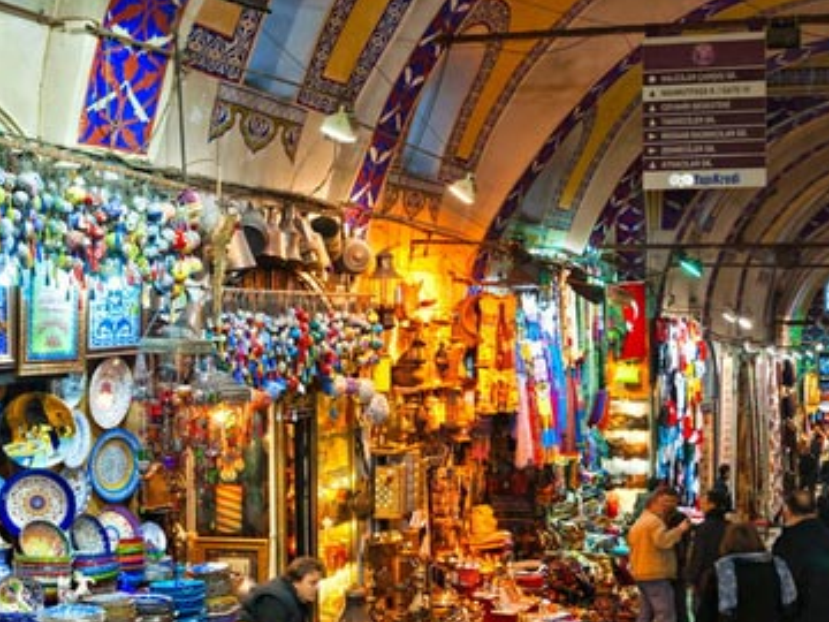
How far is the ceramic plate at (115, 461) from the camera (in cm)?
729.3
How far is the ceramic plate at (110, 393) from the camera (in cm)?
723.0
